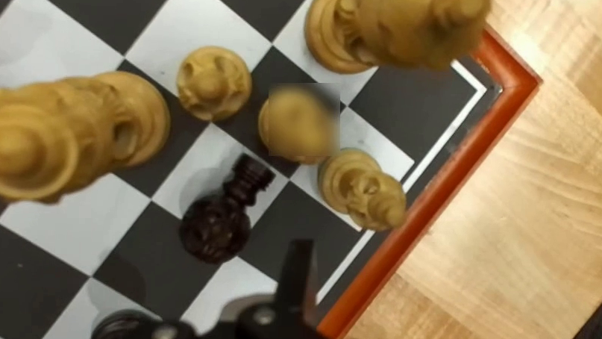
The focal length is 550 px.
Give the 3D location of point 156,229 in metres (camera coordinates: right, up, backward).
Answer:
(-0.059, -0.025, -0.232)

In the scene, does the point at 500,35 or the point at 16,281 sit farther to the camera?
the point at 500,35

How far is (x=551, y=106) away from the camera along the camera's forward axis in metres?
0.269

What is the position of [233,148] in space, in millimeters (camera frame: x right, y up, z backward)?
(-27, 8, -231)

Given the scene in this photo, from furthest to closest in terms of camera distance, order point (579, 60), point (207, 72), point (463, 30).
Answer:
point (579, 60)
point (207, 72)
point (463, 30)

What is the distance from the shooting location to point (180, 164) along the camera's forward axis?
0.229 metres

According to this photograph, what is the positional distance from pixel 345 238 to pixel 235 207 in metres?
0.055

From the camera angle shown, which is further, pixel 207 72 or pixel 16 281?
pixel 16 281

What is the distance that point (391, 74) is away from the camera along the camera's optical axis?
9.22 inches

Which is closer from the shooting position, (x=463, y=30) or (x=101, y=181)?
(x=463, y=30)

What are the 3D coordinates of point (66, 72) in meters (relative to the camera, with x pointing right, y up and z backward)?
(-0.087, 0.036, -0.219)

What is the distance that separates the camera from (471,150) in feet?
0.825

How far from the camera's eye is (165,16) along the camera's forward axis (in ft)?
0.724

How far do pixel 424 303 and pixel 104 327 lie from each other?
150 mm

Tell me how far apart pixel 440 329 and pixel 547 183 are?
9.6 centimetres

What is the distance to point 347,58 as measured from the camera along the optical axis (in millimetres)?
218

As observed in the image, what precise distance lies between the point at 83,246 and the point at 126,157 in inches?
3.07

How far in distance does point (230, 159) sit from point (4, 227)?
3.50 inches

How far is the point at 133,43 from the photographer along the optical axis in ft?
0.724

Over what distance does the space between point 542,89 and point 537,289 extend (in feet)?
0.353

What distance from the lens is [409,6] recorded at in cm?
12.2

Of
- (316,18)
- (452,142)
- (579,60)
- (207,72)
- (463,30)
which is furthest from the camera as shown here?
(579,60)

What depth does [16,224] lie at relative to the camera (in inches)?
8.86
